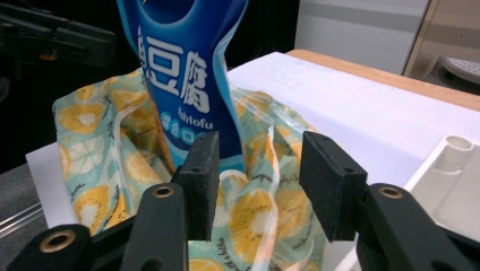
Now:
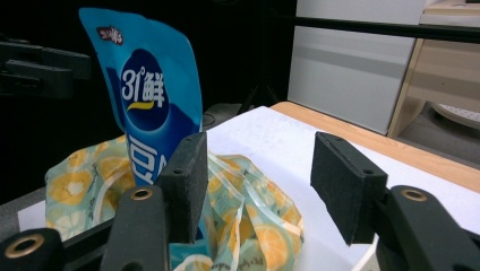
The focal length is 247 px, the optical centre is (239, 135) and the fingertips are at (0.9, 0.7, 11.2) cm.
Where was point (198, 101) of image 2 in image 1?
out of view
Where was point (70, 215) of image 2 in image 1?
[85, 142]
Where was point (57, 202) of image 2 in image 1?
[68, 131]
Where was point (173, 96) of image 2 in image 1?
out of view
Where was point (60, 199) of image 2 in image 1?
[72, 128]
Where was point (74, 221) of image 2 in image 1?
[89, 148]
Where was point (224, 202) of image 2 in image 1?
[250, 128]
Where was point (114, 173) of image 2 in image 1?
[127, 106]
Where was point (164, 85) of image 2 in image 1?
out of view
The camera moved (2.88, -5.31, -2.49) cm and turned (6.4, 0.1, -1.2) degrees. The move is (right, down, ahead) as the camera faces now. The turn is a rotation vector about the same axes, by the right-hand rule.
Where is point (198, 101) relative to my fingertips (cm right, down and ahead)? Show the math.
In image 1: out of view, so can't triangulate
Depth: about 15.9 cm
Right of the camera = (x - centre x) * depth / focal length = (198 - 239) * 15.9 / 247 = -2.6 cm
Down from the camera = (y - centre y) * depth / focal length = (101 - 135) * 15.9 / 247 = -2.2 cm
Offset = (right, down, depth) - fingertips = (-2.6, -2.2, 15.9) - (0.9, 0.7, 11.2) = (-3.5, -2.9, 4.7) cm
Between the fingers? no
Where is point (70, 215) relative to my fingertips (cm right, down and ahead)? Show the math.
In image 1: (85, 142)
Lens distortion: small
Without the rotation = (85, 142) rotated by (-6.4, -0.1, 1.2) degrees = (83, 167)
Parallax in y = 167 - 215 = -48 px
Pixels from centre = 167 - 135 = 32 px
Depth = (focal length * move down - pixels from centre * move ahead) / parallax = (247 * (-5.31) - 32 * (-2.49)) / (-48) = (-1311.57 - (-79.68)) / (-48) = -1231.89 / (-48) = 25.7 cm
Right of the camera: about -17.8 cm
Down from the camera: about 8.4 cm
Offset = (right, down, depth) - fingertips = (-17.8, 8.4, 25.7) - (0.9, 0.7, 11.2) = (-18.7, 7.7, 14.5) cm
Between the fingers? no
